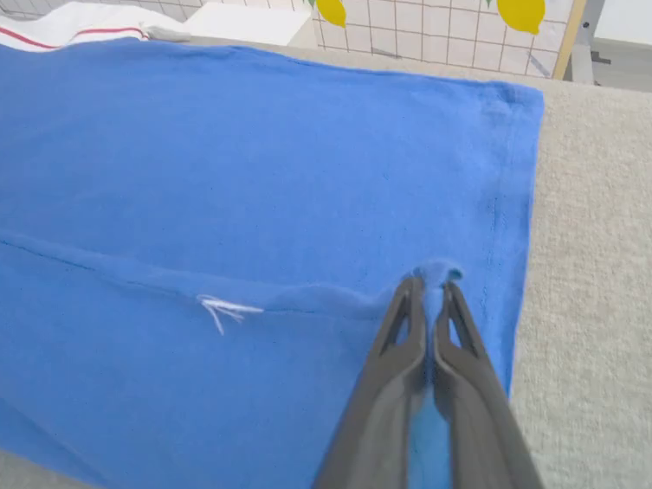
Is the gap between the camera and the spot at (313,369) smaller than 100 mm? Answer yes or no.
no
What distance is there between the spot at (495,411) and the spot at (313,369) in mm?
Roughly 104 mm in a straight line.
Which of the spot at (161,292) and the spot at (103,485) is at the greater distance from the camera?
Looks like the spot at (161,292).
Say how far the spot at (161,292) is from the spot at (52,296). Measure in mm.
Just about 46 mm.
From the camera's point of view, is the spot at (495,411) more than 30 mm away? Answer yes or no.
yes
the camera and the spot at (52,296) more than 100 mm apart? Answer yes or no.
yes
